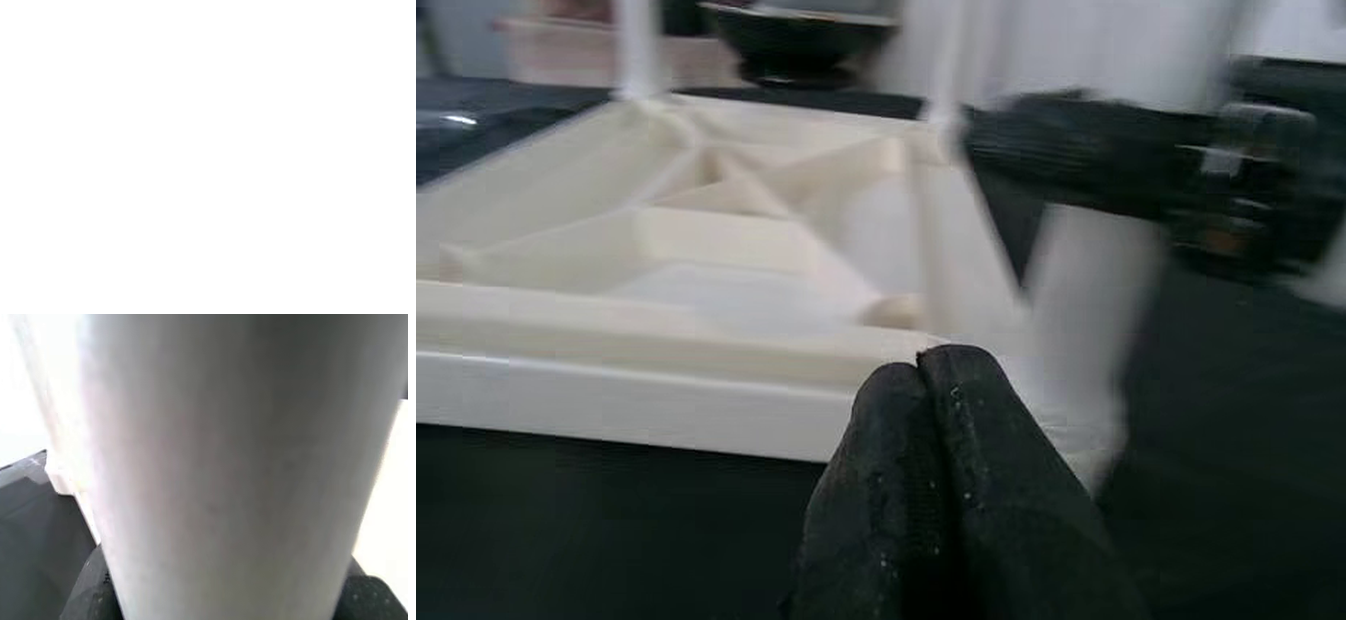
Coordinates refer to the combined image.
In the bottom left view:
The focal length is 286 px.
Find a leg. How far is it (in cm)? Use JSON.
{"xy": [239, 470], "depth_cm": 4.4}
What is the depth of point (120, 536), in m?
0.06
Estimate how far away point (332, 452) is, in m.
0.04
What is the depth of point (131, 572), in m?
0.06
